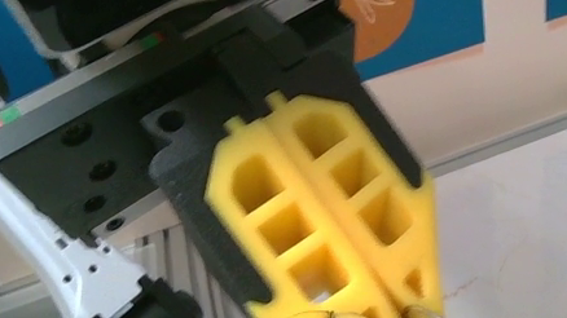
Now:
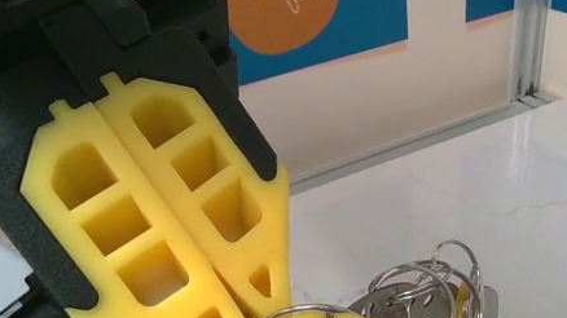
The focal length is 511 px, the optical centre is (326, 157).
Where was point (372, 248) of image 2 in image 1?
[453, 254]
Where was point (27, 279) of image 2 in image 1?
[140, 282]
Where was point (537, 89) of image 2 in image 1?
out of view
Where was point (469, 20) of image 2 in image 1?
[549, 18]
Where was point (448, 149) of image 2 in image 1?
[530, 152]
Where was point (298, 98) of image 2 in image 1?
hidden
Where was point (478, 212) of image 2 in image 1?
[564, 218]
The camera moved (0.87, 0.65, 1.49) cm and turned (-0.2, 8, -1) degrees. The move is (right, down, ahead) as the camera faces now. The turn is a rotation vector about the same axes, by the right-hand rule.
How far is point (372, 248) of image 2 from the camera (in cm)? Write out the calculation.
In image 1: (453, 254)
Lens distortion: small
Corrected for the turn = (453, 254) rotated by (0.2, -8, 1) degrees = (378, 251)
Parallax in x = 378 - 372 = 6 px, too small to triangulate
Estimated depth ≈ 57.9 cm
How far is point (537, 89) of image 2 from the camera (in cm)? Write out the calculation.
In image 1: out of view, so can't triangulate
Estimated depth ≈ 90.7 cm
